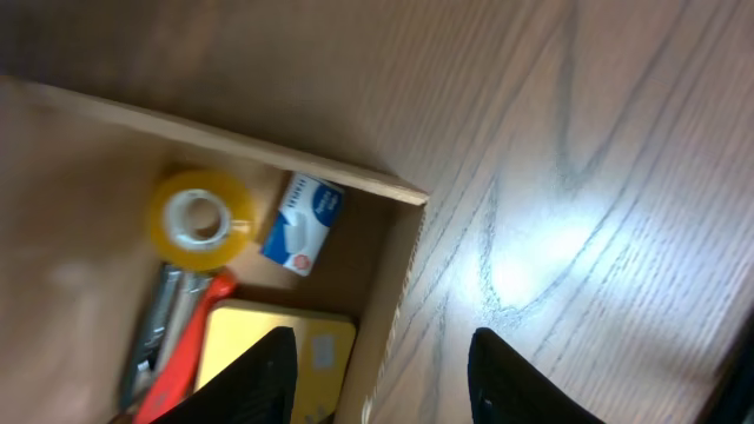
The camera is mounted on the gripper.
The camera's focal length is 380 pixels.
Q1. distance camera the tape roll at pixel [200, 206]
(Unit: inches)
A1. Somewhere near 8.4in.

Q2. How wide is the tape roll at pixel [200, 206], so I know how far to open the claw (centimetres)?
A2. Just about 5.5cm.

